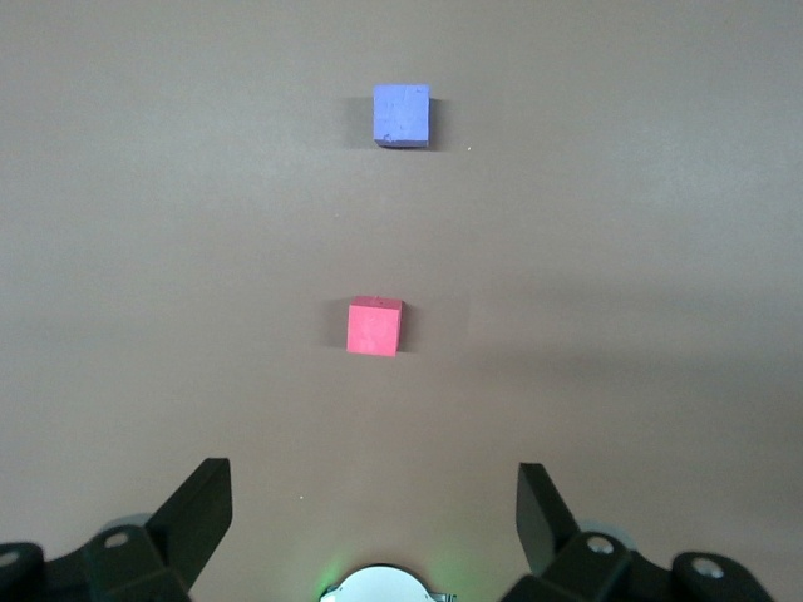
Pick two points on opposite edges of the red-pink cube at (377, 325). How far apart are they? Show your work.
Real size ≈ 6.3 cm
Edges: (348, 323), (400, 328)
Apparent size = √((400 − 348)² + (328 − 323)²) = 52 px
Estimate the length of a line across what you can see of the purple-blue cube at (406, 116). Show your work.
Real size ≈ 6.4 cm
Edges: (373, 116), (430, 116)
Apparent size = 430 − 373 = 57 px
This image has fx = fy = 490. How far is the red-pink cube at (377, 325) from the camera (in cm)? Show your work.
Distance from the camera = focal length × real size ÷ apparent size = 490 × 6.3 ÷ 52 = 59.4 cm
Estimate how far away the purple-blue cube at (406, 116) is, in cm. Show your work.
Distance from the camera = focal length × real size ÷ apparent size = 490 × 6.4 ÷ 57 = 55.0 cm
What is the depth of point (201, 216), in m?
0.624
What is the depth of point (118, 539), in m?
0.104
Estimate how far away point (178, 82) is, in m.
0.592
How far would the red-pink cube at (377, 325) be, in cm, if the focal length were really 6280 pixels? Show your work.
Distance from the camera = focal length × real size ÷ apparent size = 6280 × 6.3 ÷ 52 = 760.8 cm
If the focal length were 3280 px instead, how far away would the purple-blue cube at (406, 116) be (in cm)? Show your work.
Distance from the camera = focal length × real size ÷ apparent size = 3280 × 6.4 ÷ 57 = 368.3 cm
